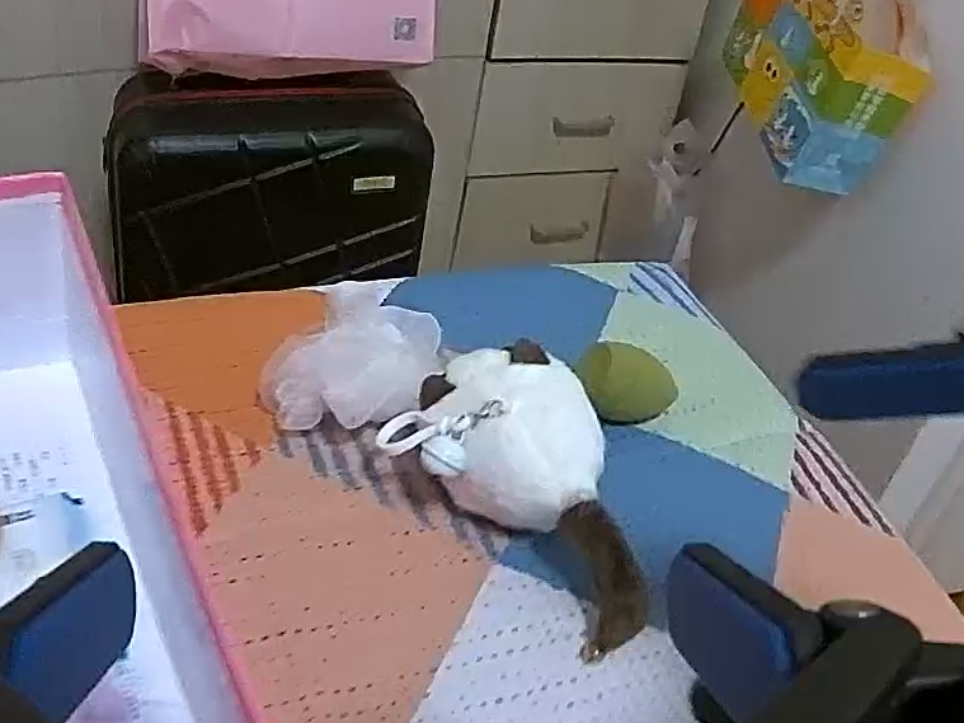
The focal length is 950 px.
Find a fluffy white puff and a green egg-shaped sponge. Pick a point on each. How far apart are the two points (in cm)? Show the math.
Fluffy white puff: pixel (351, 365), depth ≈ 42.6 cm
Green egg-shaped sponge: pixel (626, 380), depth ≈ 46.3 cm
Difference across the image ≈ 13.5 cm
Depth difference = 46.3 - 42.6 = 3.7 cm
Straight-line distance = √(difference across the image² + depth difference²) = √(13.5² + 3.7²) = 14.0 cm
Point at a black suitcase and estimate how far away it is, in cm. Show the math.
Position in the image: (268, 187)
Edges: (107, 186), (434, 161)
Size in pixels = √((434 - 107)² + (186 - 161)²) = 328 px
Real size ≈ 35.4 cm
Depth = focal length · real size / size in pixels = 950 · 35.4 / 328 = 102.5 cm
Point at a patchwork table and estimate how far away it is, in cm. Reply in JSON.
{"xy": [357, 568], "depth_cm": 39.1}
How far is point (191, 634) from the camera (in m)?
0.278
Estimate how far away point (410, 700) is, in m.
0.344
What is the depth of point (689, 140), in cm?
135.5
